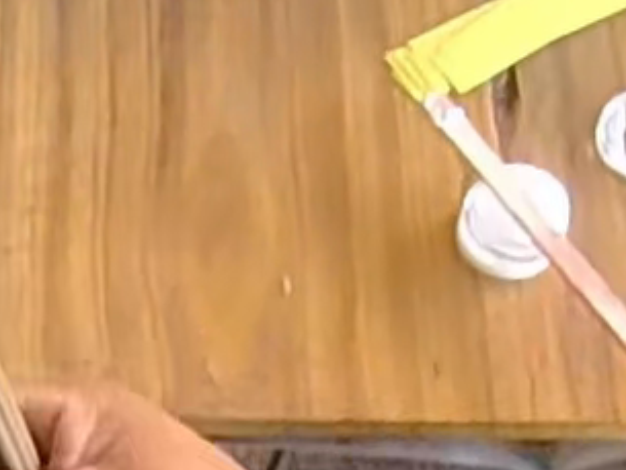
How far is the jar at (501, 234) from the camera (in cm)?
48.0
